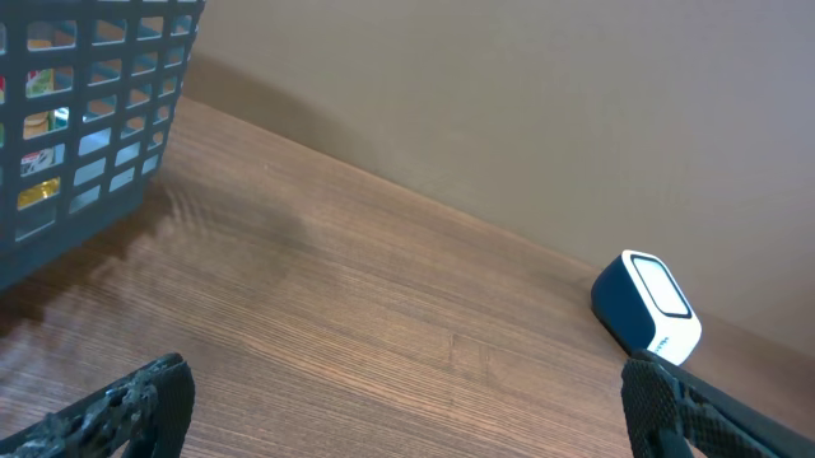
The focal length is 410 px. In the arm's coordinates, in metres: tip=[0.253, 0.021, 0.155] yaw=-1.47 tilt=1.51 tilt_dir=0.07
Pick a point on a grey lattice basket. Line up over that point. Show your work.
Grey lattice basket: at (94, 52)
Going straight down, the gripper lands: below the image
Error right in the image ≈ -0.169 m
Error up in the image ≈ 0.166 m
Image right, in the arm's axes = (cos(yaw), sin(yaw)) = (cos(-1.47), sin(-1.47)) = (0.101, -0.995)
Image up, in the arm's axes = (-sin(yaw), cos(yaw)) = (0.995, 0.101)
Move = error right × image right + error up × image up = -0.169 × (0.101, -0.995) + 0.166 × (0.995, 0.101) = (0.148, 0.185) m
Goal = tip + move = (0.253, 0.021) + (0.148, 0.185) = (0.401, 0.206) m
Length of the move = √(0.148² + 0.185²) = 0.237 m
Lined up to begin with (within 0.02 m)? 0.237 ≥ 0.02, so no
